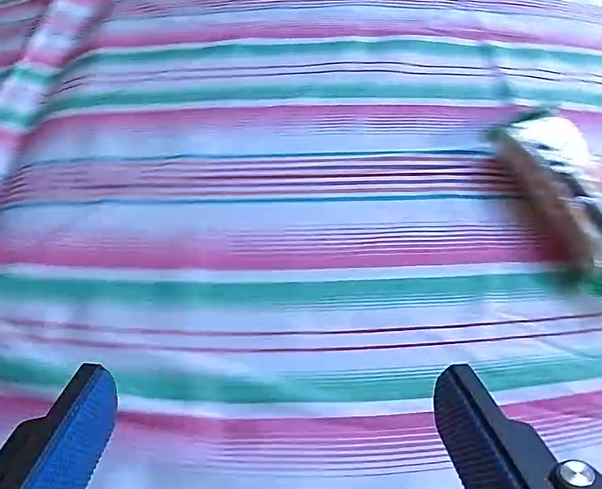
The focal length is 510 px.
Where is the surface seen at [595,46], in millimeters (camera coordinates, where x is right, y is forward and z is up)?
(237, 331, 155)

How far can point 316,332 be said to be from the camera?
0.22m

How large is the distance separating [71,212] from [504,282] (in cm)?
22.5

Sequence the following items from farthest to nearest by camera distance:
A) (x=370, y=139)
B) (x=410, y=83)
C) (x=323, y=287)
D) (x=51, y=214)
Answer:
(x=410, y=83), (x=370, y=139), (x=51, y=214), (x=323, y=287)

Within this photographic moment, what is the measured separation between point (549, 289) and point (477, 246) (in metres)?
0.04

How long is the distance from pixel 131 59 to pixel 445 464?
0.32 metres

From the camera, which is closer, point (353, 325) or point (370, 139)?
point (353, 325)

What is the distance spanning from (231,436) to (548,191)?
194mm

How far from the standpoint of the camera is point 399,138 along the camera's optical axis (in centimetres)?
27.9

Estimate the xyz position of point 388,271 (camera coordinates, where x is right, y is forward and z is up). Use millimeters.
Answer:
(41, 233, -13)

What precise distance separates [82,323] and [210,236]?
0.07 meters

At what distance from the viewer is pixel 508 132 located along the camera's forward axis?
25.8cm

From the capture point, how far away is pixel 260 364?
208 millimetres

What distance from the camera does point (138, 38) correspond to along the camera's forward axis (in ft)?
1.11

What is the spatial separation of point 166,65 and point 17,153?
11.7 centimetres

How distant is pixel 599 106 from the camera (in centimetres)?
29.5

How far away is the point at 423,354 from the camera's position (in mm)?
210

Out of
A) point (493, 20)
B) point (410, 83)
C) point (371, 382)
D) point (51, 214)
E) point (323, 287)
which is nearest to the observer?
point (371, 382)

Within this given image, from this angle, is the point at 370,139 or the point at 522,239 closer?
the point at 522,239

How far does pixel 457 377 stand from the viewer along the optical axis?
11.0cm

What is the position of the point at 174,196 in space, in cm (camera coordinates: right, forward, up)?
(-6.6, 25.7, 2.5)

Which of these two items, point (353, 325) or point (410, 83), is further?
point (410, 83)

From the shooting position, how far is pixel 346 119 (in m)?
0.29
